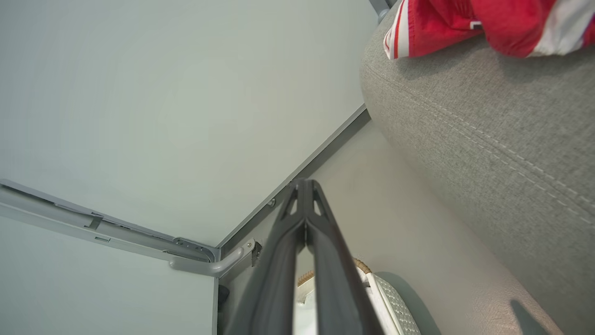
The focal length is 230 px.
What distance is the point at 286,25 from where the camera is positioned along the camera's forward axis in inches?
20.26

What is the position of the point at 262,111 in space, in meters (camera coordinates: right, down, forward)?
(-0.096, -0.152, 0.622)

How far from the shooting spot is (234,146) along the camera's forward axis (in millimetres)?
667

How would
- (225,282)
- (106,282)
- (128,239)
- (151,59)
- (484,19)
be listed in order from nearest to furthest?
(484,19) → (151,59) → (106,282) → (128,239) → (225,282)

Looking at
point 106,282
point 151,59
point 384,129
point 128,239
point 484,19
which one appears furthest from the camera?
point 128,239

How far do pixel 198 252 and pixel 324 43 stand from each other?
83.1 cm

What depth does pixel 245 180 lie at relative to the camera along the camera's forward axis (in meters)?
0.74

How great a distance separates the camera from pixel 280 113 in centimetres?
63.7

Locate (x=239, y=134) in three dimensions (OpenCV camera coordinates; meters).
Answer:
(-0.165, -0.092, 0.647)

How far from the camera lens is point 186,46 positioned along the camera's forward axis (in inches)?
19.43

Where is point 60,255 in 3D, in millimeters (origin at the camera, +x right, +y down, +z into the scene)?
(-585, 218, 526)

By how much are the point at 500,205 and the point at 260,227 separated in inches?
32.19

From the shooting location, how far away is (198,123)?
0.60m

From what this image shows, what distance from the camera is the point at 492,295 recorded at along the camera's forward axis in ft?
1.13

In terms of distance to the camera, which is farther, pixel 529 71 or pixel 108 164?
pixel 108 164

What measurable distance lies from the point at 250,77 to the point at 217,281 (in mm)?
686

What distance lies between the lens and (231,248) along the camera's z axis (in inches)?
37.71

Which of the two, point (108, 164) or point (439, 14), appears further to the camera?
point (108, 164)

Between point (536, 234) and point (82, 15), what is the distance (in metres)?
0.72

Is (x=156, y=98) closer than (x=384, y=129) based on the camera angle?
No

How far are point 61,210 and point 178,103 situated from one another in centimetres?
47.7

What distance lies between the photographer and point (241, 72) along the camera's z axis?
1.810ft

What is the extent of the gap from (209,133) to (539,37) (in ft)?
2.08
